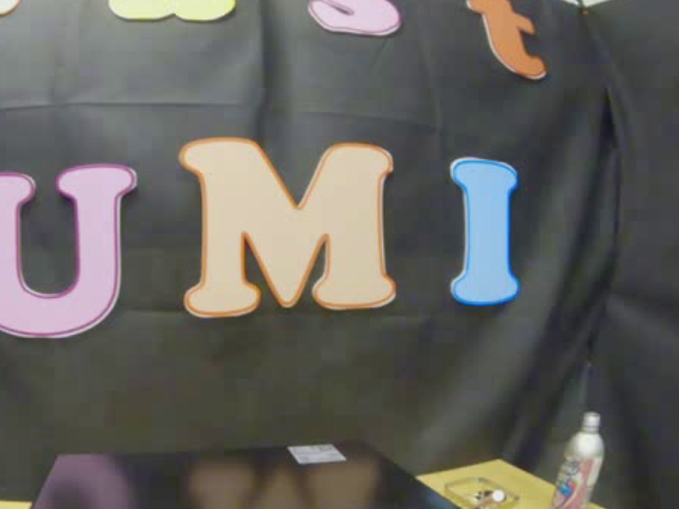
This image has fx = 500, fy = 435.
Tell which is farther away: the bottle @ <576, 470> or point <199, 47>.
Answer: point <199, 47>
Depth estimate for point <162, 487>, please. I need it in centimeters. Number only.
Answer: 35.6
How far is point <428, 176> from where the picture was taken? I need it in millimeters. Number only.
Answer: 886
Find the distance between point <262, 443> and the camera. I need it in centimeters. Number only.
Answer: 74.2
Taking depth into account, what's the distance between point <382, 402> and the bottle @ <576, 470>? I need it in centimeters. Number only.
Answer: 36.4
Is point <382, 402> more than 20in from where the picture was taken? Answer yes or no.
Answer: yes
